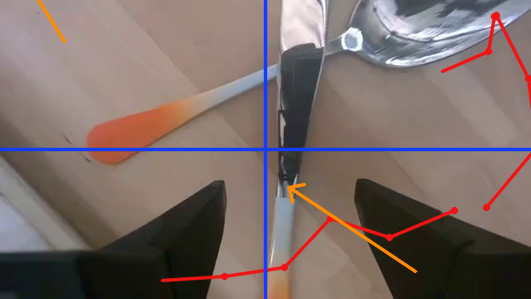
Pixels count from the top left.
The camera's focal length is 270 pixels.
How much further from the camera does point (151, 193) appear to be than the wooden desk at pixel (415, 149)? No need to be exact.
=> 23 millimeters
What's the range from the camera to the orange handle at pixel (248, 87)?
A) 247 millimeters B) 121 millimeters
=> B
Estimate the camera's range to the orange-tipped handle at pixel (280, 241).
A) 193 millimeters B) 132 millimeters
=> B
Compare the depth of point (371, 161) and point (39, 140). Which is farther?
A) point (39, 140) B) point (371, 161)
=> A
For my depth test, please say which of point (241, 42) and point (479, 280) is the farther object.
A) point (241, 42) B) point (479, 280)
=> A
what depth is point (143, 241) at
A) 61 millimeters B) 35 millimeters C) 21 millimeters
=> A
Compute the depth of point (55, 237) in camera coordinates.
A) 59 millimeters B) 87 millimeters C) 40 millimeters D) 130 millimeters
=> D
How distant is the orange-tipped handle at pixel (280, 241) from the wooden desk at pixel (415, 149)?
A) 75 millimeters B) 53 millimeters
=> A
